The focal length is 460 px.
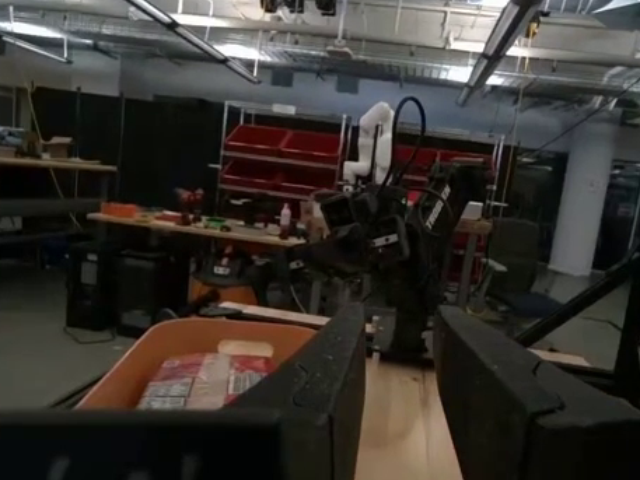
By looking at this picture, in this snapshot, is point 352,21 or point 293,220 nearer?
point 293,220

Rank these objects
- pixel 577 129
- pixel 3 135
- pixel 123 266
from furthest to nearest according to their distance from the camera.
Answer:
pixel 577 129
pixel 3 135
pixel 123 266

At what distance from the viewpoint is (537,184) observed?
4.56 metres

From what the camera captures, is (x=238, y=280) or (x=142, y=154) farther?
(x=142, y=154)

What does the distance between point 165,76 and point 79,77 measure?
85.9cm

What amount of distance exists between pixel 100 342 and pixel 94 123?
7.664ft

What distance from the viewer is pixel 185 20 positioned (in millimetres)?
4262

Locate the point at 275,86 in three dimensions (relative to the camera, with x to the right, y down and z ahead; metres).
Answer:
(-0.469, -1.651, 4.944)

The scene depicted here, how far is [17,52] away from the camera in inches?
192.62

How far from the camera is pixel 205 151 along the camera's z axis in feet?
12.92

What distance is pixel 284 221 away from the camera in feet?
9.67

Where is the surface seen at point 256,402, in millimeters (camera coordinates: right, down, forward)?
(-8, 22, 62)

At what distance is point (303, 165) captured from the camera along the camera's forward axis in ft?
11.94

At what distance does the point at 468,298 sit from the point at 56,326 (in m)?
2.52

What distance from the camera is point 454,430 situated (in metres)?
0.09

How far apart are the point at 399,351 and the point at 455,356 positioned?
2.286 feet

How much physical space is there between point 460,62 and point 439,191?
4.01 metres

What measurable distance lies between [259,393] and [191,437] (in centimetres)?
3.0

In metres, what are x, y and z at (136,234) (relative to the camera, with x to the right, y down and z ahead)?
(-1.181, -0.035, 3.058)

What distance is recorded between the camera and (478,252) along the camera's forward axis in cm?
281.7

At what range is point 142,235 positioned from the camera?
3.05 m

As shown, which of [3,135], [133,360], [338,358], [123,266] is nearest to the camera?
[338,358]

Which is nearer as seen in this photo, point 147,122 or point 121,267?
point 121,267
